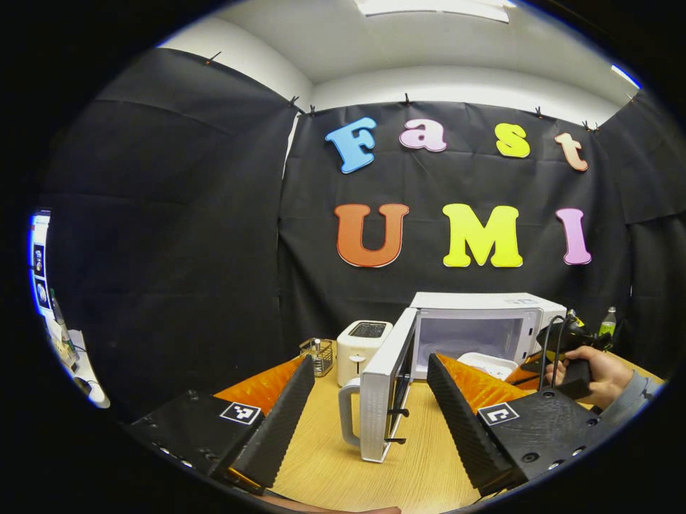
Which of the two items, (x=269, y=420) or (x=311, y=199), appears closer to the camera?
(x=269, y=420)

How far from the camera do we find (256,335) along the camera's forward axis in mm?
859

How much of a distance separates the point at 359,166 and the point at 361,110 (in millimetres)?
432

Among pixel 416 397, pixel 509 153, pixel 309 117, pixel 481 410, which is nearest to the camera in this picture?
pixel 481 410

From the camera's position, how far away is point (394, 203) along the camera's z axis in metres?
0.90

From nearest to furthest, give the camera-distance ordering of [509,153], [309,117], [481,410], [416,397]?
[481,410], [416,397], [509,153], [309,117]

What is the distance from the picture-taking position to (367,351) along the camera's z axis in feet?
1.50

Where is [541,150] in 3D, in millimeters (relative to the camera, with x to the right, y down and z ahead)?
(925, -608, 674)

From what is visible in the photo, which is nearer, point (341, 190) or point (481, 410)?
point (481, 410)

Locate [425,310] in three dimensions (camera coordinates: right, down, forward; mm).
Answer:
(177, 134, 460)

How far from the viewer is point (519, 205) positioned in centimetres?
72.1

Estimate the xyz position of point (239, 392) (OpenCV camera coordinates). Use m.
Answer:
(-0.054, 0.074, 0.085)

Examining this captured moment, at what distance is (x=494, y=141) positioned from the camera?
2.512ft

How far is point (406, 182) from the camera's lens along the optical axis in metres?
0.89

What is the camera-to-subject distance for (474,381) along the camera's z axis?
8.7 cm

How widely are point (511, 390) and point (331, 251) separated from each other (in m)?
0.89

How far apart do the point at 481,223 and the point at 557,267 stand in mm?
404

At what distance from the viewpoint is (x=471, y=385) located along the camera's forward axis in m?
0.08

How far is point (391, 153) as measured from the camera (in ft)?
3.04

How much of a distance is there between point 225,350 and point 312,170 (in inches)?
37.71

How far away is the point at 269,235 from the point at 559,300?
1276 mm

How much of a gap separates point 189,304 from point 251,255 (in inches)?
13.24

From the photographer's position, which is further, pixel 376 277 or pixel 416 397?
pixel 376 277
